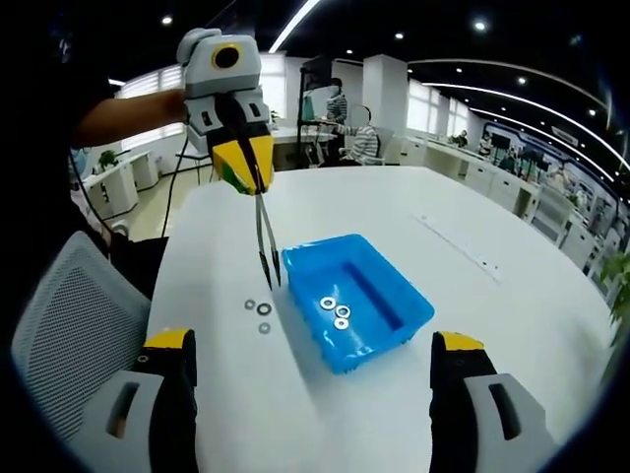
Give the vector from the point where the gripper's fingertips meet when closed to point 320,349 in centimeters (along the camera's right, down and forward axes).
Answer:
(0.0, 5.6, 7.9)

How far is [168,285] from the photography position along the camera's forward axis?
26.5 cm

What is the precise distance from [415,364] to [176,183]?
3882 mm

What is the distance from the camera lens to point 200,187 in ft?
2.087

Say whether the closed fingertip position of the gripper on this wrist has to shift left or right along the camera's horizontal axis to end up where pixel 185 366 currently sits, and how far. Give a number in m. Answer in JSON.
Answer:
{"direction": "left", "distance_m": 0.062}

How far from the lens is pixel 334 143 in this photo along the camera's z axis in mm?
2310

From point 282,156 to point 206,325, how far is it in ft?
8.876

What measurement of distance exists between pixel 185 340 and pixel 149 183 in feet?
13.816

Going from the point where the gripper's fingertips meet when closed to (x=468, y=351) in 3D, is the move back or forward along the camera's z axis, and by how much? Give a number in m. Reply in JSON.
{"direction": "back", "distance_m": 0.059}

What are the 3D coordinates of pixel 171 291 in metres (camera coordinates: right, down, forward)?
(-0.222, 0.077, 0.256)

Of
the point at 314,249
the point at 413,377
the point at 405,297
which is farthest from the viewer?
the point at 314,249

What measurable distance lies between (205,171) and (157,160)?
129.7cm

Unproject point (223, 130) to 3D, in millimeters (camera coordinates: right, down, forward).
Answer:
(-76, -90, 141)

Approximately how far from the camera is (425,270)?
31.9cm

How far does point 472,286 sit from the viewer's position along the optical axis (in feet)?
0.924

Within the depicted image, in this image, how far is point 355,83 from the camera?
11.733 ft

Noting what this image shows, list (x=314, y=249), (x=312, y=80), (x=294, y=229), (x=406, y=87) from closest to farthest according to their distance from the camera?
1. (x=314, y=249)
2. (x=294, y=229)
3. (x=312, y=80)
4. (x=406, y=87)

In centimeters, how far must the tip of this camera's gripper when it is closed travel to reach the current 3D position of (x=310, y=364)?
9.6

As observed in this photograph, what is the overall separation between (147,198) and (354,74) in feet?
15.700

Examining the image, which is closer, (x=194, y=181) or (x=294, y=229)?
(x=294, y=229)

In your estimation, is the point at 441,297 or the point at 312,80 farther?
the point at 312,80

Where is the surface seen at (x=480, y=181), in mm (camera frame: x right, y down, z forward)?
(1939, -696, 1816)

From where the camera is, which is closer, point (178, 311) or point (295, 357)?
point (295, 357)

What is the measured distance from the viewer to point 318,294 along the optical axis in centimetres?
27.4

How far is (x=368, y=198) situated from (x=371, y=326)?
16.20 inches

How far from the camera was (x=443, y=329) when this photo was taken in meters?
0.220

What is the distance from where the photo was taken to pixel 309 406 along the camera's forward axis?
0.151 metres
